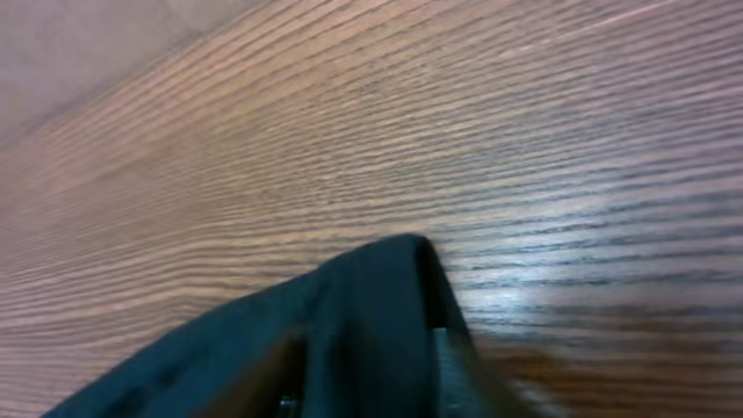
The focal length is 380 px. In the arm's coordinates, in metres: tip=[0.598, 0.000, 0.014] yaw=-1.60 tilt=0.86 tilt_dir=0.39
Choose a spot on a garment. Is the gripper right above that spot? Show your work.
Garment: pixel (367, 305)
Where the gripper would land: (389, 345)
Error right in the picture ≈ -0.008 m
Error up in the picture ≈ 0.011 m
Picture right, in the arm's axes = (cos(yaw), sin(yaw)) = (cos(-1.60), sin(-1.60)) = (-0.029, -1.000)
Picture up, in the arm's axes = (-sin(yaw), cos(yaw)) = (1.000, -0.029)
Move = error right × picture right + error up × picture up = -0.008 × (-0.029, -1.000) + 0.011 × (1.000, -0.029) = (0.011, 0.008) m
New position = tip + move = (0.598, 0.000) + (0.011, 0.008) = (0.609, 0.008) m
Length of the move = √(0.011² + 0.008²) = 0.014 m
Lined up (within 0.02 m)? 0.014 < 0.02, so yes
